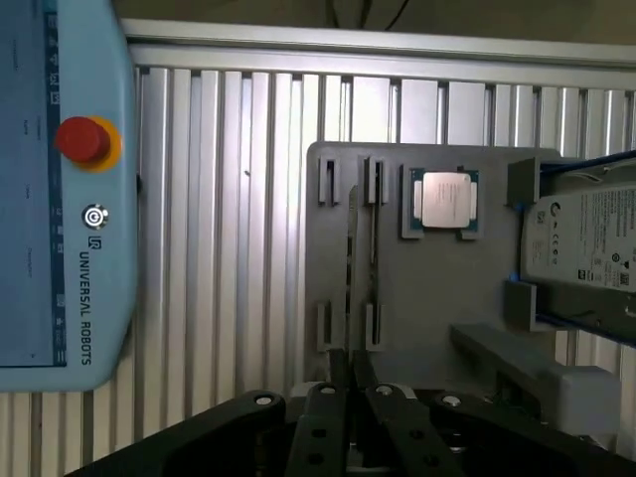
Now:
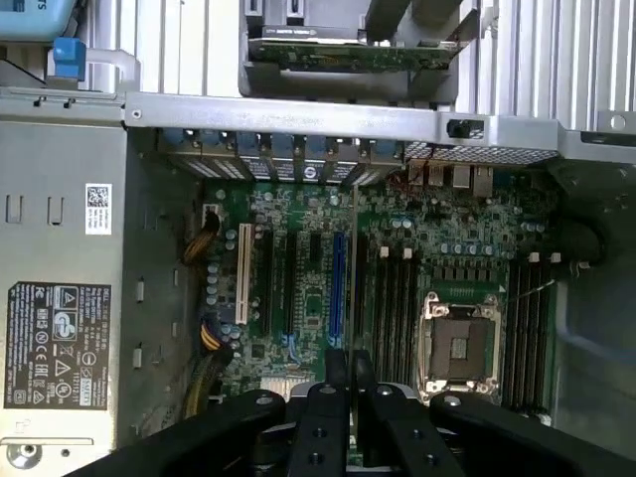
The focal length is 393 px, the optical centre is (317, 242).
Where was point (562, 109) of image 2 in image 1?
out of view
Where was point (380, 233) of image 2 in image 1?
out of view
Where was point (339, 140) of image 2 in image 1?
out of view
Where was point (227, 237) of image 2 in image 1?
out of view
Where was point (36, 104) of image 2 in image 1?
out of view
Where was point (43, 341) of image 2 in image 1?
out of view
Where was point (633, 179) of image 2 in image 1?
out of view
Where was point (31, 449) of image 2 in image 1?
out of view
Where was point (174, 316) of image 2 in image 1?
out of view
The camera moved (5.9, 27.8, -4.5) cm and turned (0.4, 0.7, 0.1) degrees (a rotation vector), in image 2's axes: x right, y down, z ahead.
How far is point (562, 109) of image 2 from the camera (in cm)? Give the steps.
In image 1: out of view, so can't triangulate
Depth ≈ 38.2 cm
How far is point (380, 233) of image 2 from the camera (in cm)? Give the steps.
In image 1: out of view, so can't triangulate
Depth ≈ 35.3 cm
